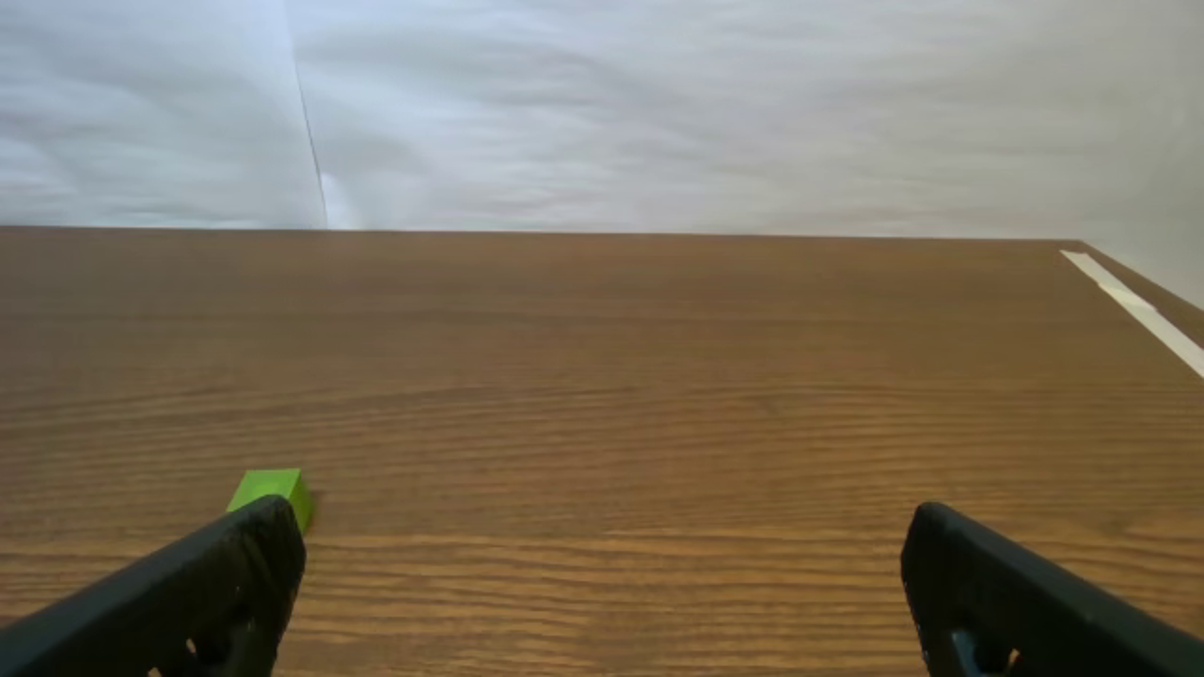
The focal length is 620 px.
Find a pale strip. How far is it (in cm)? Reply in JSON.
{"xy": [1135, 303], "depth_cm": 55.6}
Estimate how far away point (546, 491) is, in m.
0.340
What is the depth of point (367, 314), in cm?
49.1
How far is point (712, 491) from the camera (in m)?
0.344
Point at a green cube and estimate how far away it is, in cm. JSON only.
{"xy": [266, 482], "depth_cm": 30.5}
